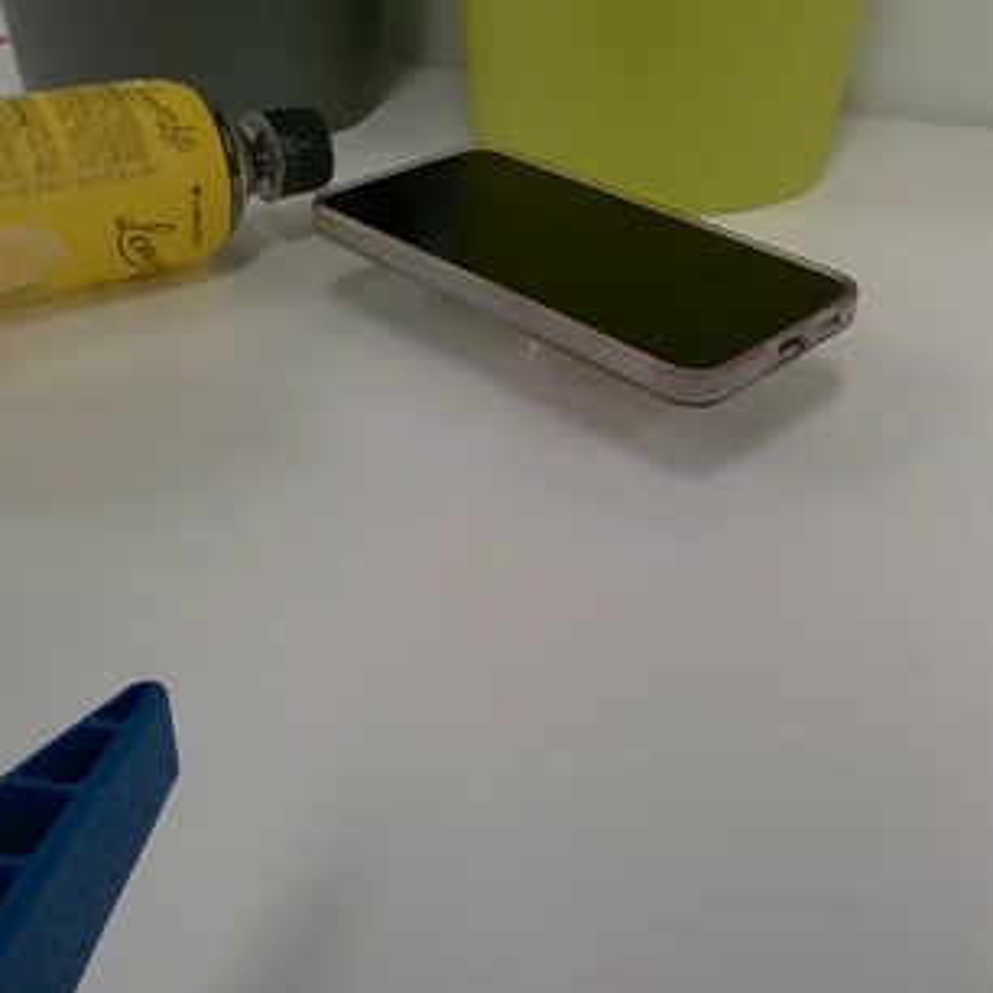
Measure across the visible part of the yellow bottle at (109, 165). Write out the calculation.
Physical span: about 6.4 cm
Edge pixels: (98, 85), (126, 284)
Span in the image = sqrt((126 - 98)^2 + (284 - 85)^2) = 201 px
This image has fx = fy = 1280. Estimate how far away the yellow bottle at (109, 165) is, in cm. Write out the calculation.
Distance = focal length * physical span / span in the image = 1280 * 6.4 / 201 = 40.8 cm
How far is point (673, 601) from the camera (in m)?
0.298
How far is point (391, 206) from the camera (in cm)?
40.0
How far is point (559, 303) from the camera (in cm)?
34.7
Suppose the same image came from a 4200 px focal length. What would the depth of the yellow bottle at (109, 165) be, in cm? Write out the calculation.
Distance = focal length * physical span / span in the image = 4200 * 6.4 / 201 = 133.7 cm
